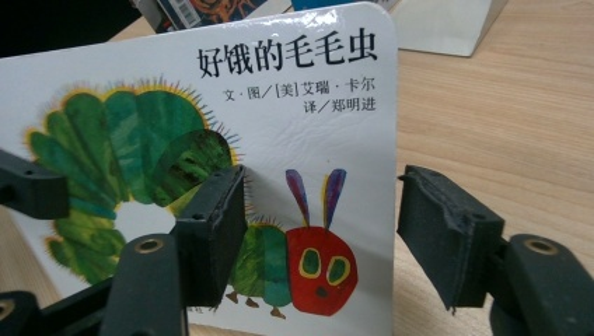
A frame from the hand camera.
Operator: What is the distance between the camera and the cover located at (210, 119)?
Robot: Approx. 92 mm.
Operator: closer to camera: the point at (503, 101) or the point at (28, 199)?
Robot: The point at (28, 199).
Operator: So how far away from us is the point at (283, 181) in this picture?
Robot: Approx. 92 mm.
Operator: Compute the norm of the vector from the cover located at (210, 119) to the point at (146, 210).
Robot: Approx. 55 mm.
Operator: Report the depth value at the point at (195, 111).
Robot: Approx. 92 mm.
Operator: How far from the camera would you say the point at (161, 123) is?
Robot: Approx. 98 mm.
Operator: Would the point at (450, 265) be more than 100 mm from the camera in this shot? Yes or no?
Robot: No.
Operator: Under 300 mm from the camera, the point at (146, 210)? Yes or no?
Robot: Yes.
